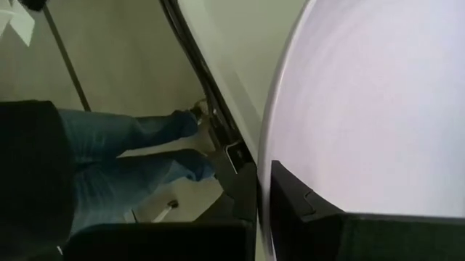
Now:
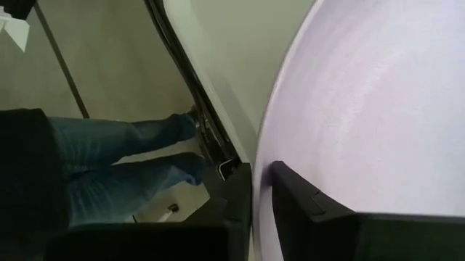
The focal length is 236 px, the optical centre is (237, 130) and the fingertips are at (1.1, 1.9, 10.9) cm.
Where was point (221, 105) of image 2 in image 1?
[230, 94]
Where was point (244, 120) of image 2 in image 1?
[250, 109]
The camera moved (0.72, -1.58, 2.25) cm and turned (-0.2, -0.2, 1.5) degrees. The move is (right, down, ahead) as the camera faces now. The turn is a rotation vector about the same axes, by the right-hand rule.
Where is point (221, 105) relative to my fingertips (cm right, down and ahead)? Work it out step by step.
Match in image 1: (230, 94)
Lens distortion: small
Without the rotation = (230, 94) rotated by (0.2, 0.2, -1.5) degrees = (230, 93)
Parallax in y = 93 − 105 = -12 px
Pixels from centre = 93 − 130 = -37 px
Depth = (focal length × move down − pixels from centre × move ahead) ÷ parallax = (236 × (-1.58) − (-37) × 2.25) ÷ (-12) = (-372.88 − (-83.25)) ÷ (-12) = -289.63 ÷ (-12) = 24.1 cm
Right of the camera = (x − centre x) × depth ÷ focal length = (221 − 237) × 24.1 ÷ 236 = -1.6 cm
Down from the camera = (y − centre y) × depth ÷ focal length = (105 − 130) × 24.1 ÷ 236 = -2.6 cm
Offset = (right, down, depth) − fingertips = (-1.6, -2.6, 24.1) − (1.1, 1.9, 10.9) = (-2.7, -4.5, 13.2) cm
If I closed now, would that point be between the fingertips? no
